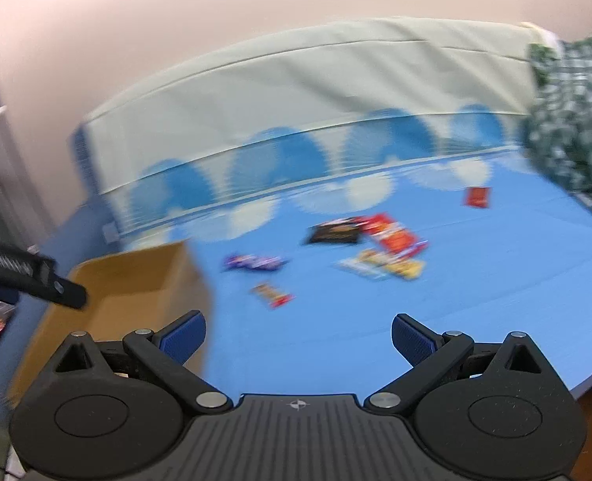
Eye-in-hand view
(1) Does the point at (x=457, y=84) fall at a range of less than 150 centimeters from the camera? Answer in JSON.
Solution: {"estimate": true}
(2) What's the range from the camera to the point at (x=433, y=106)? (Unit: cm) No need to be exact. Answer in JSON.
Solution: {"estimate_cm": 67}
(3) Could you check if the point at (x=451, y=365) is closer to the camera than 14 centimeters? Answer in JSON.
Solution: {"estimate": true}
